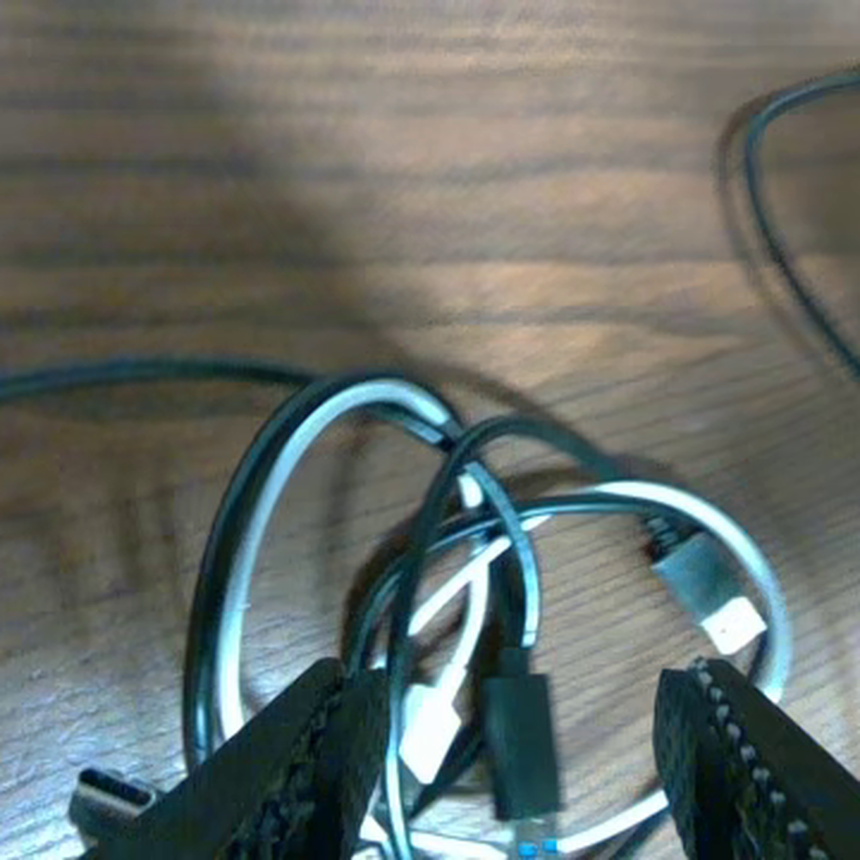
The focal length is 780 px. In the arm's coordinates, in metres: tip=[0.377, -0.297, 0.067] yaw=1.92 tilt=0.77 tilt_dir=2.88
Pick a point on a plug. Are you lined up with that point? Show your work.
Plug: pixel (691, 569)
Going straight down, the gripper lands at: (349, 644)
Gap right in the picture ≈ 0.084 m
Gap up in the picture ≈ 0.015 m
Picture right, in the arm's axes = (cos(yaw), sin(yaw)) = (cos(1.92), sin(1.92)) = (-0.342, 0.940)
Picture up, in the arm's axes = (-sin(yaw), cos(yaw)) = (-0.940, -0.342)
Move = gap right × picture right + gap up × picture up = 0.084 × (-0.342, 0.940) + 0.015 × (-0.940, -0.342) = (-0.043, 0.074) m
Goal = tip + move = (0.377, -0.297) + (-0.043, 0.074) = (0.334, -0.223) m
Length of the move = √((-0.043)² + 0.074²) = 0.086 m
Lined up (within 0.02 m)? 0.086 ≥ 0.02, so no
